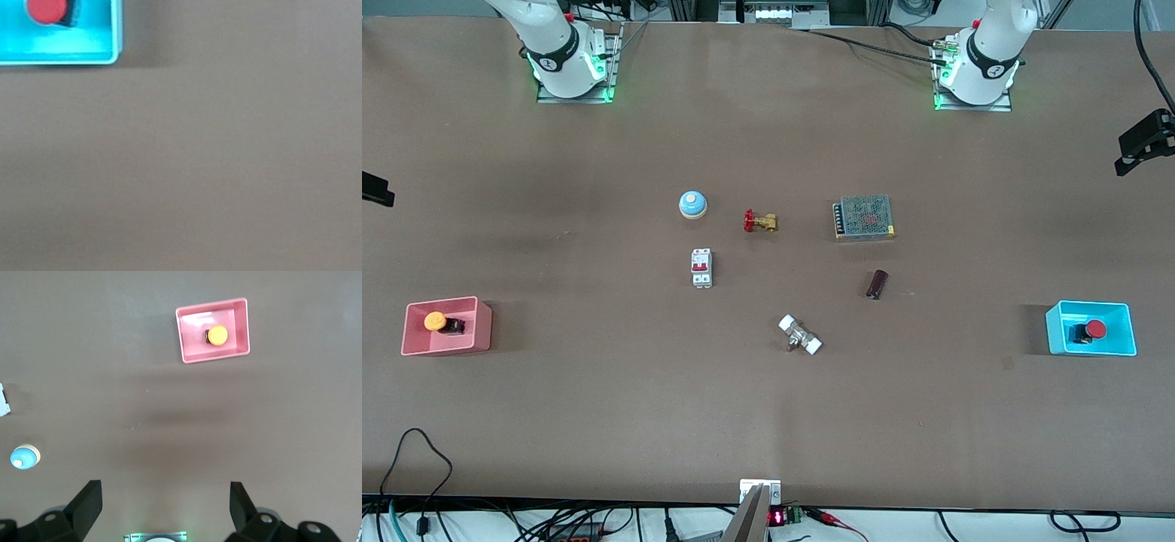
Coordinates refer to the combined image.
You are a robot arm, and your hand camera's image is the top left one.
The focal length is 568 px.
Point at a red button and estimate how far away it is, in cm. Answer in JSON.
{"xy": [47, 5], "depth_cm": 54.5}
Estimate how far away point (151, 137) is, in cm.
63.8
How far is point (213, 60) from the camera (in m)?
0.630
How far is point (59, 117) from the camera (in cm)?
63.5
